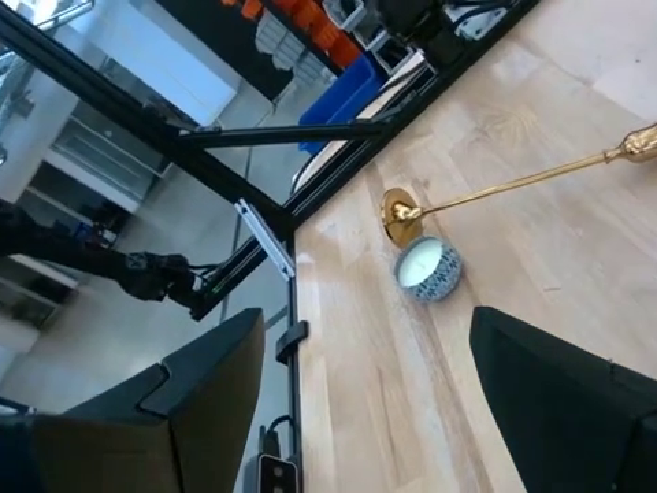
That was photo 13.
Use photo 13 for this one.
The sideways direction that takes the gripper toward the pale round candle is right.
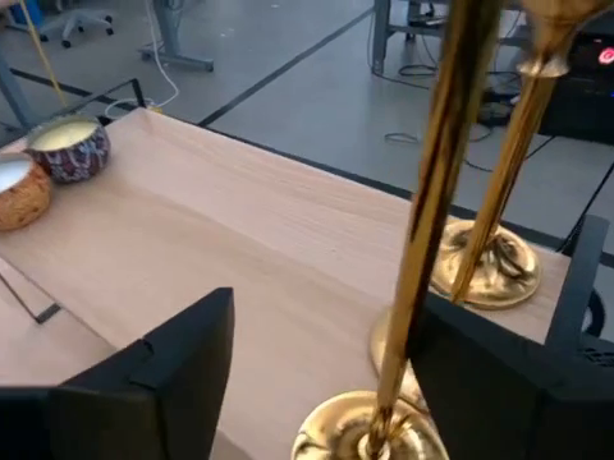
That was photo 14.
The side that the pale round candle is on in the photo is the left.
